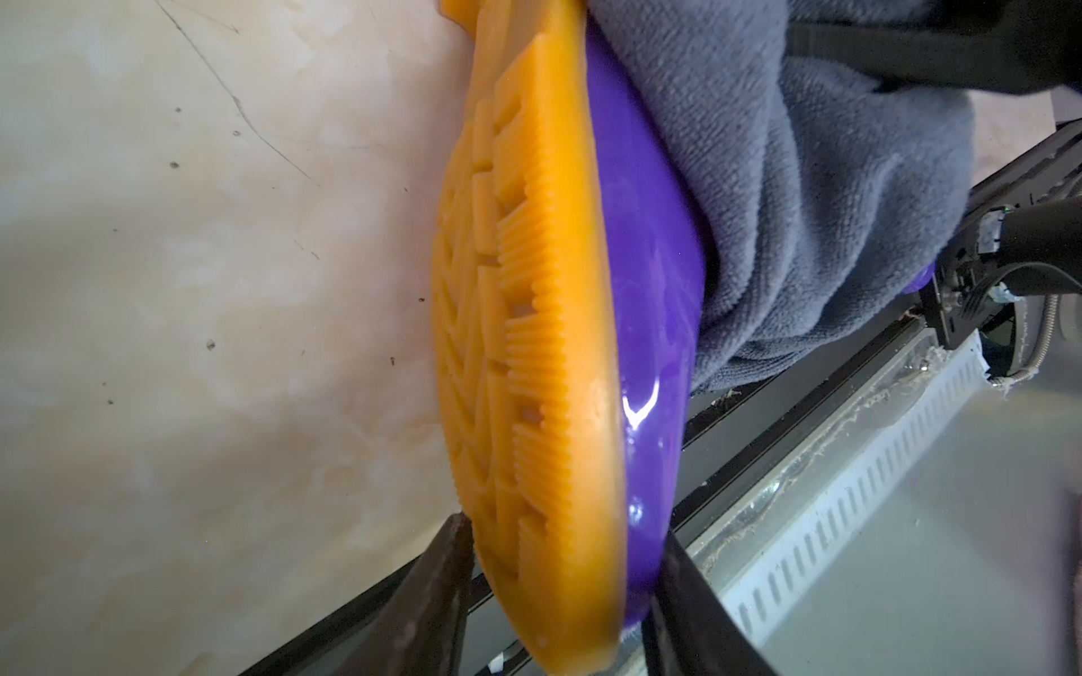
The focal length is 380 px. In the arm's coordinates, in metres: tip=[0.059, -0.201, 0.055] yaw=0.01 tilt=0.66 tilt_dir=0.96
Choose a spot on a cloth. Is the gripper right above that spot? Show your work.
Cloth: at (824, 163)
Where the gripper would land: (543, 539)
Offset right in the picture ≈ 0.059 m
Offset up in the picture ≈ 0.086 m
Picture right, in the arm's axes = (cos(yaw), sin(yaw)) = (cos(0.01), sin(0.01)) = (1.000, 0.010)
Picture up, in the arm's axes = (-sin(yaw), cos(yaw)) = (-0.010, 1.000)
Move = offset right × picture right + offset up × picture up = 0.059 × (1.000, 0.010) + 0.086 × (-0.010, 1.000) = (0.058, 0.087) m
Goal = tip + move = (0.059, -0.201) + (0.058, 0.087) = (0.117, -0.114) m
Length of the move = √(0.058² + 0.087²) = 0.105 m
Lined up (within 0.02 m)? 0.105 ≥ 0.02, so no
